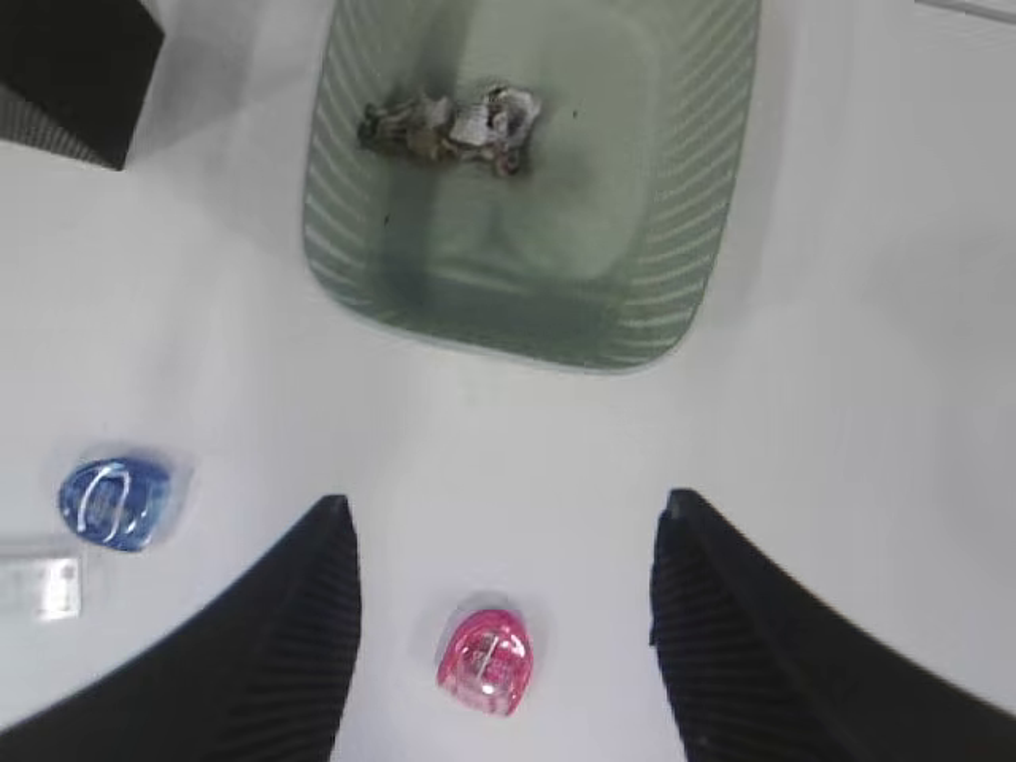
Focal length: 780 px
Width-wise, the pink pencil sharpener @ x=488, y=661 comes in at 4.1 cm.
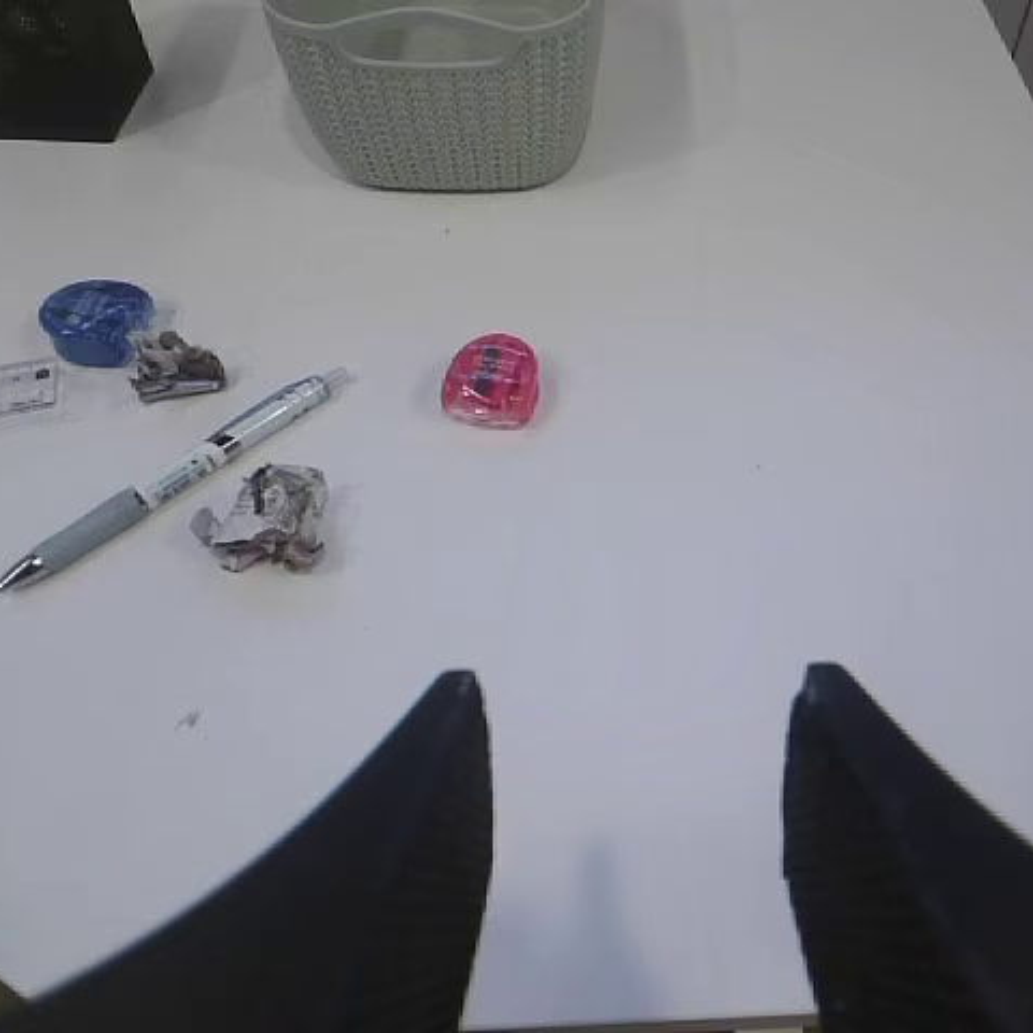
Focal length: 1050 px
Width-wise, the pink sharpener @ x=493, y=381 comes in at 3.9 cm.
